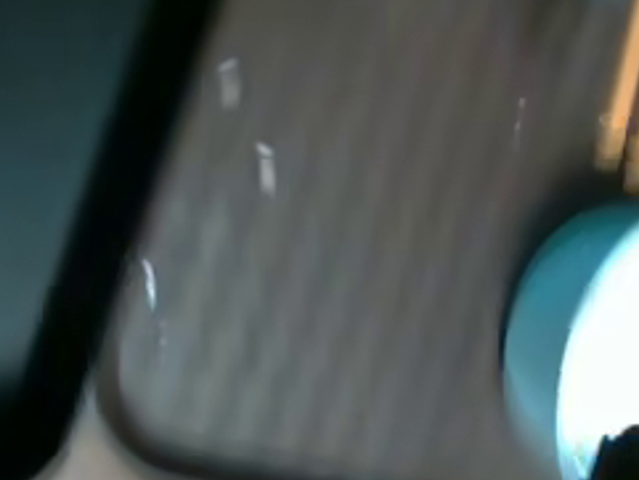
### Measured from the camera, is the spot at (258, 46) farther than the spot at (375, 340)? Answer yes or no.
No

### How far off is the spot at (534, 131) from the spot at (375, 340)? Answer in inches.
About 4.0 inches apart.

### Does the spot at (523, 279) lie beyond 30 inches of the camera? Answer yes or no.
No

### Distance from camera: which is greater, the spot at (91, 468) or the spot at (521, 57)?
I think the spot at (521, 57).

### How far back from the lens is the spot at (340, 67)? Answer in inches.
11.9 inches from the camera.

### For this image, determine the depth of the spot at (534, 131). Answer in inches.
Depth: 13.6 inches.

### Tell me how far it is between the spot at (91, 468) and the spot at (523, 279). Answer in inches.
Somewhere around 7.1 inches.

